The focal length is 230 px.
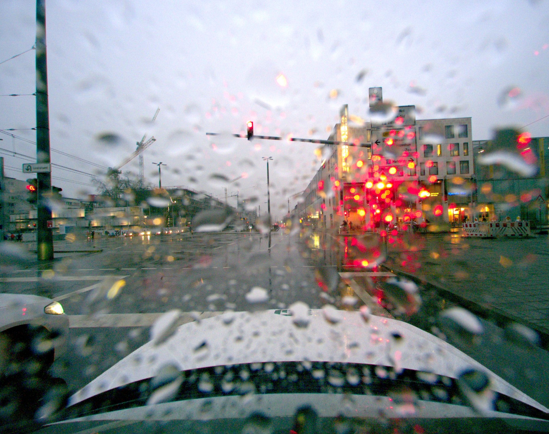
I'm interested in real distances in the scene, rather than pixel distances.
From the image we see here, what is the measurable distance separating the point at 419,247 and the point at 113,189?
89837 mm

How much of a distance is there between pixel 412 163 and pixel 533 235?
1101cm

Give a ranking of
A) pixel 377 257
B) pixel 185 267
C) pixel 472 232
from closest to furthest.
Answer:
pixel 185 267, pixel 377 257, pixel 472 232

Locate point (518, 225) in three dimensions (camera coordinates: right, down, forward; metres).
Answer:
(15.69, 0.51, 13.51)

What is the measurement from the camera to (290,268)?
7622 mm

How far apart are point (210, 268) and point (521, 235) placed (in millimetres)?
18854

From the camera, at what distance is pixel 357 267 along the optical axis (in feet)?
24.0

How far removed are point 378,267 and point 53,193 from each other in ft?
46.2

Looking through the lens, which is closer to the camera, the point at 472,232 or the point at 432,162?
the point at 432,162

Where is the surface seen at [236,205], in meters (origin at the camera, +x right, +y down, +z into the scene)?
(-6.33, -1.94, 39.73)

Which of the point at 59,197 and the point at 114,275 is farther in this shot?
the point at 59,197

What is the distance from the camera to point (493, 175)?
43.8 metres

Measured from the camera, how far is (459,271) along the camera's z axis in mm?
5962

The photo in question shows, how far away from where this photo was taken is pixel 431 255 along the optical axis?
858cm

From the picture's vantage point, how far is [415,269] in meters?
6.52

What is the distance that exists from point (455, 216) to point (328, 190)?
27.2 metres

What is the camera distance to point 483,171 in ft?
146

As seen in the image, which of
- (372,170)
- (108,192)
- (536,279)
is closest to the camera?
(536,279)

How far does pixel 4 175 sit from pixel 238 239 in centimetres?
3022

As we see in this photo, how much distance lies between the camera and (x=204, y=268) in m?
7.99

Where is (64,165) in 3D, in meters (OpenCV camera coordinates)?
(-9.54, -2.30, 11.25)

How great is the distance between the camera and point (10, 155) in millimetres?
10435

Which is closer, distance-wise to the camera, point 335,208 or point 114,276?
point 114,276
